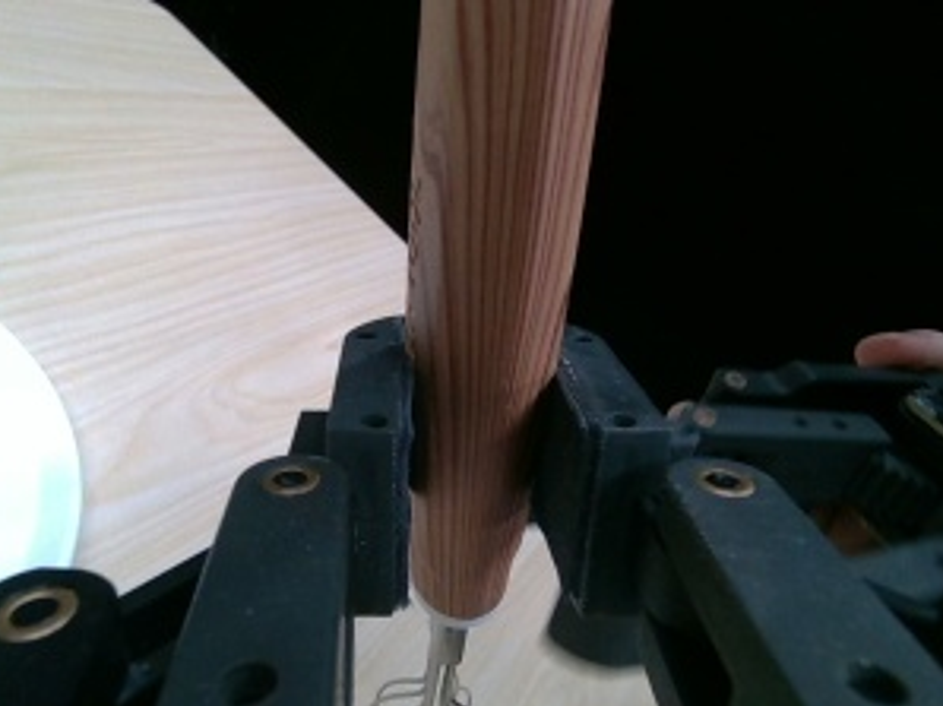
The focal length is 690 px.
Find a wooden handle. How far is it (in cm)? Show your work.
Location: (488, 302)
Endpoints: (408, 299), (566, 311)
Size in the image = sqrt((566 - 408)^2 + (311 - 299)^2) = 158 px
Real size ≈ 2.1 cm
Depth = focal length * real size / size in the image = 690 * 2.1 / 158 = 9.2 cm
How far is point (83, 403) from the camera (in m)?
0.27
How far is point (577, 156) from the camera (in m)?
0.08
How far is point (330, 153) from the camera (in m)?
1.47
